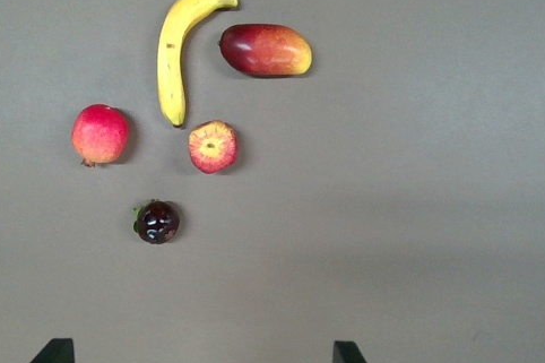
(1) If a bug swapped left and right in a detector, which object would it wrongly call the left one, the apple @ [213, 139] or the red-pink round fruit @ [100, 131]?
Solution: the apple
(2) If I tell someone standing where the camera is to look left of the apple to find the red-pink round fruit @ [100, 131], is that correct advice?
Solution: yes
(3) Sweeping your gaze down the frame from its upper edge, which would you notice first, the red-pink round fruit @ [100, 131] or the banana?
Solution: the banana
